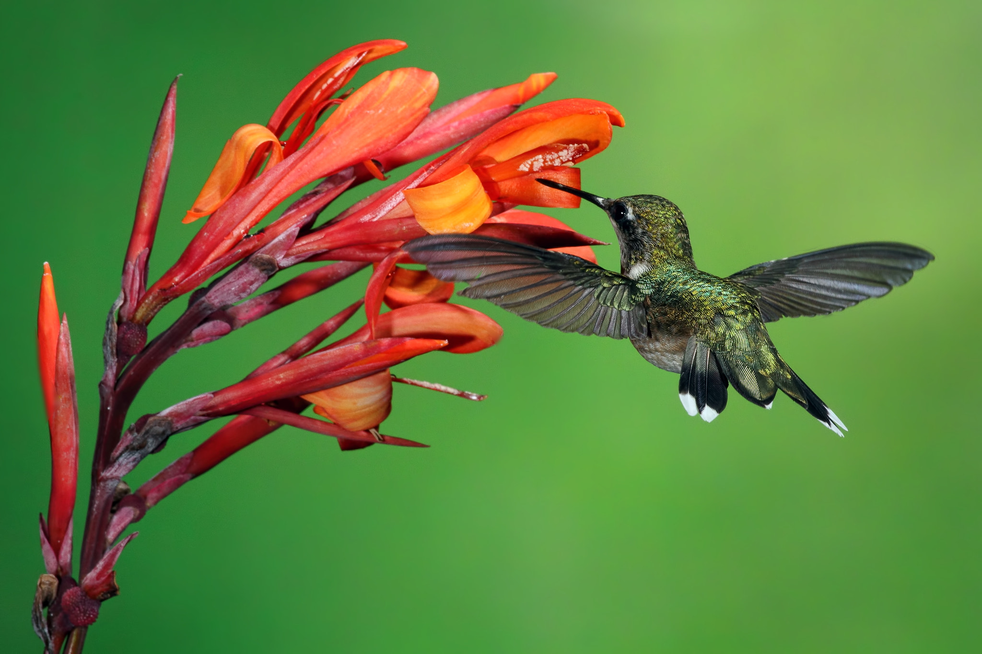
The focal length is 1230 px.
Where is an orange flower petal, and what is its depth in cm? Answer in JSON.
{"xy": [337, 146], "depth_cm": 20.7}
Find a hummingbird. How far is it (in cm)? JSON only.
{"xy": [673, 296], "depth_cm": 24.0}
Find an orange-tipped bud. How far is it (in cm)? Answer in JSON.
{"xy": [47, 339], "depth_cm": 20.4}
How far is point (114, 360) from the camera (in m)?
0.20
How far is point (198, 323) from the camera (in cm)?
21.1
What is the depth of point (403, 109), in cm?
20.5
